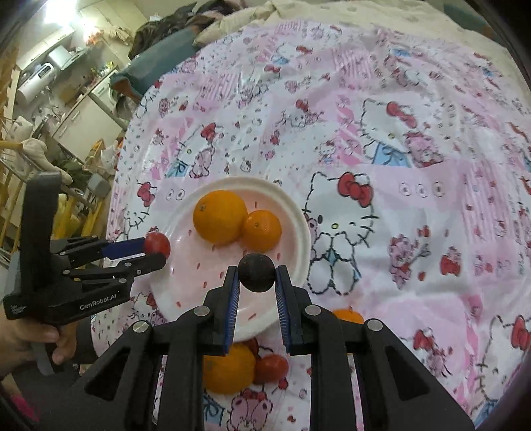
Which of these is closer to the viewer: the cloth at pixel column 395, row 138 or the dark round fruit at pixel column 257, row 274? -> the dark round fruit
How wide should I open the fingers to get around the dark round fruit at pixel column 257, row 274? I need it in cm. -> 2.1 cm
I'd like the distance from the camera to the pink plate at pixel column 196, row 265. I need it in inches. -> 9.7 in
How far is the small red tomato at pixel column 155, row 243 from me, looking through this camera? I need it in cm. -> 20.5 cm
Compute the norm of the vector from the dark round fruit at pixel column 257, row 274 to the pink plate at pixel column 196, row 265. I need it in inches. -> 6.3 in
